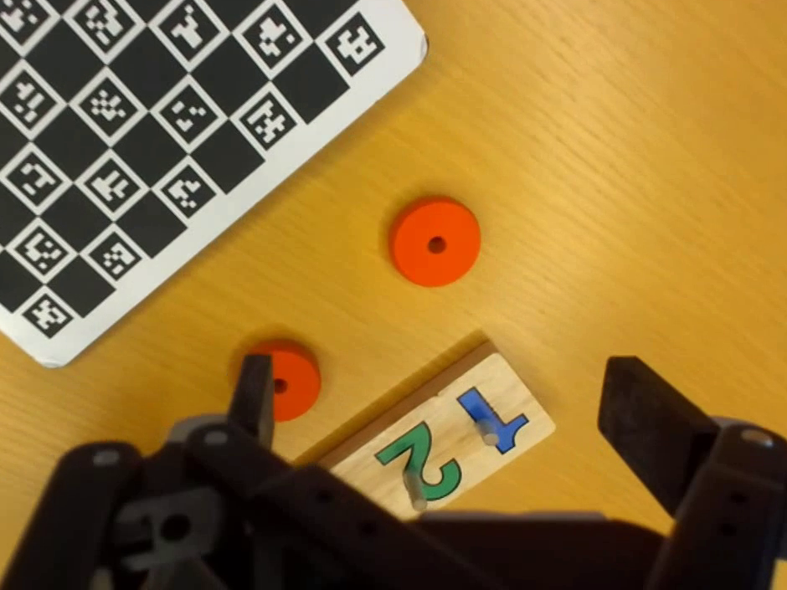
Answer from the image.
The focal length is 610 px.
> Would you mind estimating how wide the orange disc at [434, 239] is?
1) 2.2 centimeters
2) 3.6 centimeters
2
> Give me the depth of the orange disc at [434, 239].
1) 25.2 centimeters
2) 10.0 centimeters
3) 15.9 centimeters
1
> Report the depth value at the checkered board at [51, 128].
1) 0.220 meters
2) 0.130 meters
1
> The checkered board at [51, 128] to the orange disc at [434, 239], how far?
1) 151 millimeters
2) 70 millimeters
1
